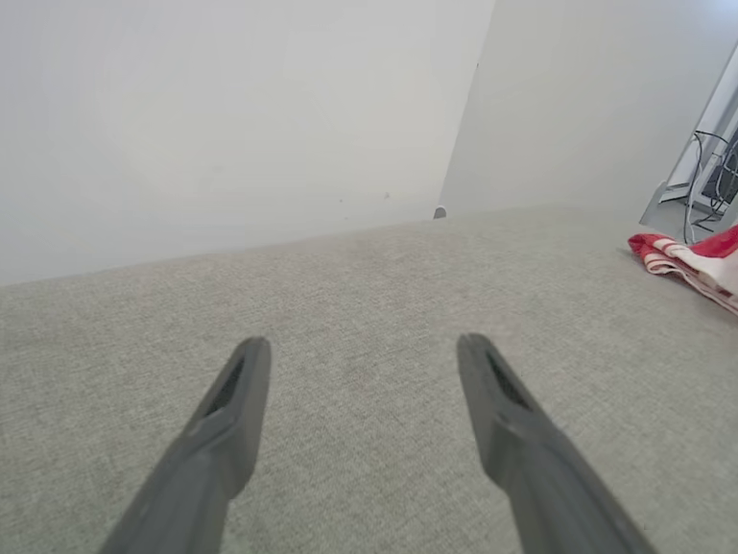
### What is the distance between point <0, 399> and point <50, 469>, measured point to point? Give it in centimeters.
4.1 cm.

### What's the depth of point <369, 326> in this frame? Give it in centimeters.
23.3 cm.

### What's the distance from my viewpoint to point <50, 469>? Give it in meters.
0.142 m.

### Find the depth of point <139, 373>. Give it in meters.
0.184 m.

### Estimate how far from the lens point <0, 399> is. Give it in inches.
6.4 in.

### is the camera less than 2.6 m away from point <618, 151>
Yes.

